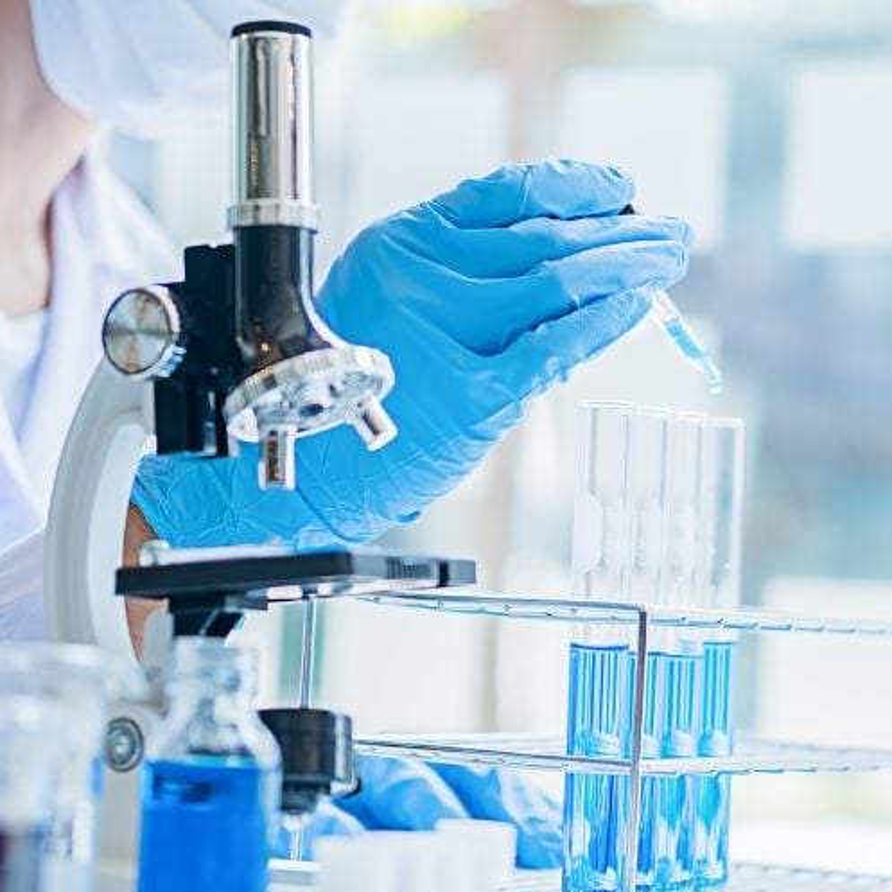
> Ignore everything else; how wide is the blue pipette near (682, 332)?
0.7 centimeters.
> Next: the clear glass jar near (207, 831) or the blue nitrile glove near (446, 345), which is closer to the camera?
The clear glass jar.
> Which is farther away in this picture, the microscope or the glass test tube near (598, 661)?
The glass test tube.
